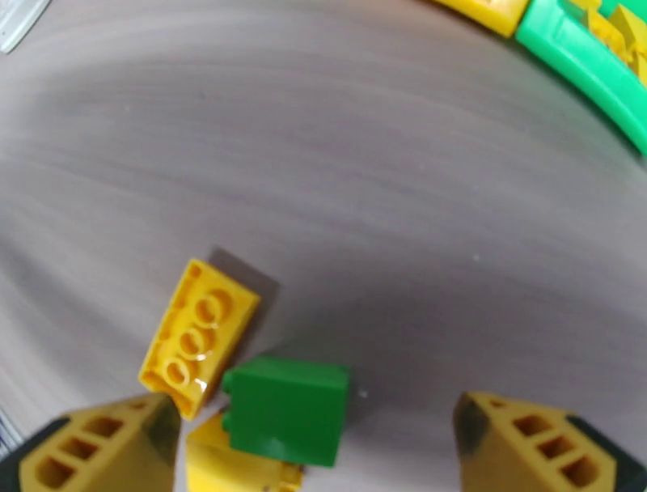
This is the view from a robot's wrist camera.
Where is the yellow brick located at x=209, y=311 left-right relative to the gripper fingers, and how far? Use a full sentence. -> The sideways correction needed to align the end effector with the yellow brick located at x=209, y=311 is 4.8cm to the left.
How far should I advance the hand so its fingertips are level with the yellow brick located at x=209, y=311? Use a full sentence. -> In the pointing direction, the distance still to close between the jaws and the yellow brick located at x=209, y=311 is 4.9cm.
